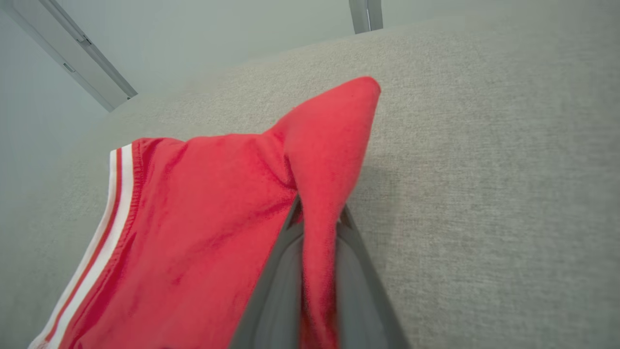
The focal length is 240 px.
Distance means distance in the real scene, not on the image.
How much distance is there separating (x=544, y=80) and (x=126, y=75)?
118.6 centimetres

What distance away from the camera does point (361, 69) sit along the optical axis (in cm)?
23.0

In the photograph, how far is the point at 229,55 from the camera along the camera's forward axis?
2.301ft

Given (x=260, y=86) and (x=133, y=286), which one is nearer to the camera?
(x=133, y=286)

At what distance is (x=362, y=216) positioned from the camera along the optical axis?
0.451ft

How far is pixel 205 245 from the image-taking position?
0.123 m

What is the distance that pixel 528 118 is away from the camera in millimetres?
138

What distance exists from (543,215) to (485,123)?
0.210 feet

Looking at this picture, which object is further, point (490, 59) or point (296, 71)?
point (296, 71)

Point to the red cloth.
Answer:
(319,160)

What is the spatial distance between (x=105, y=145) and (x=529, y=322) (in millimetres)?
463

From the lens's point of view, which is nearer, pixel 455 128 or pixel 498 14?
pixel 455 128

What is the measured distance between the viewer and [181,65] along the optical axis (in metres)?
0.783

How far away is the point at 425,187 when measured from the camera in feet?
0.442

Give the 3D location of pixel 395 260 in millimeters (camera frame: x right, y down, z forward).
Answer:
(44, 43, 118)

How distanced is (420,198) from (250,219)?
0.093 m

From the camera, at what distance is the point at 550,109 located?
0.449 feet

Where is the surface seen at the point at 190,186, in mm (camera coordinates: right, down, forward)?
(-74, 9, 149)
